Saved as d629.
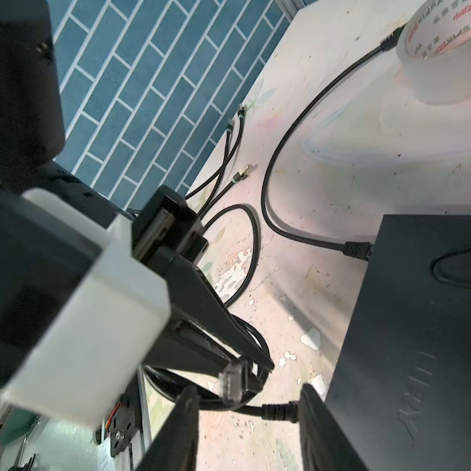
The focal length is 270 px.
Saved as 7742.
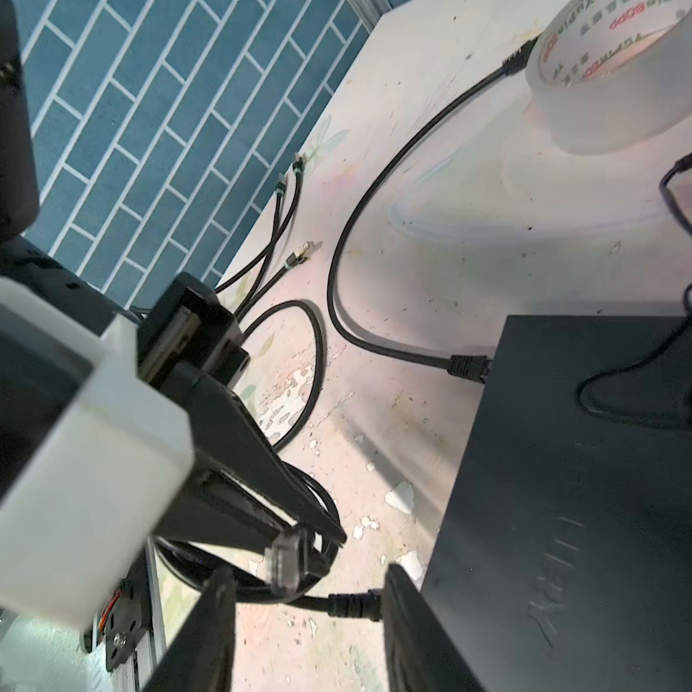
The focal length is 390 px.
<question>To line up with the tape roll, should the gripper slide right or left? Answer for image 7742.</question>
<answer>right</answer>
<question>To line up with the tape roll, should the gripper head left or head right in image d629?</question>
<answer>right</answer>
